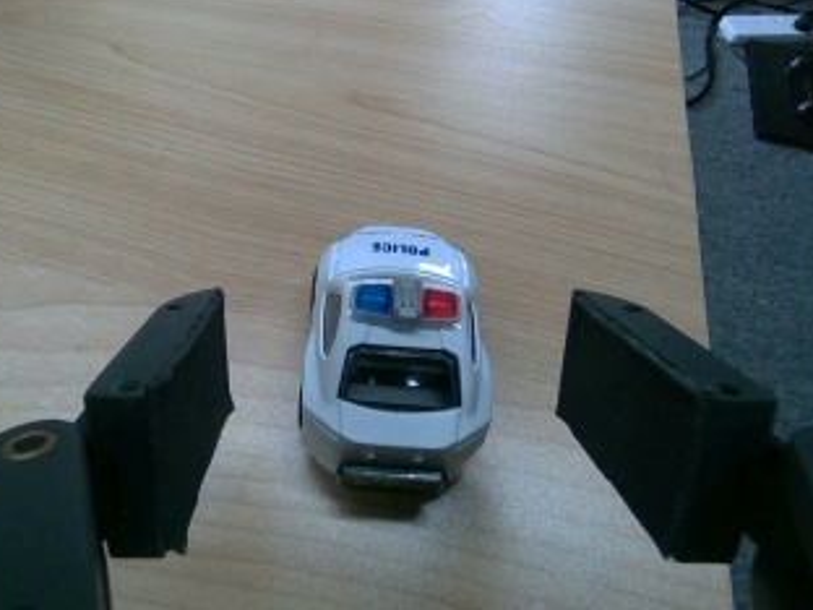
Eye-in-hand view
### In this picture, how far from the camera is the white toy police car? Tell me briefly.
Estimated at 4.5 inches.

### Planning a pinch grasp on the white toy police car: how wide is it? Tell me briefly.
Probably around 1.5 inches.

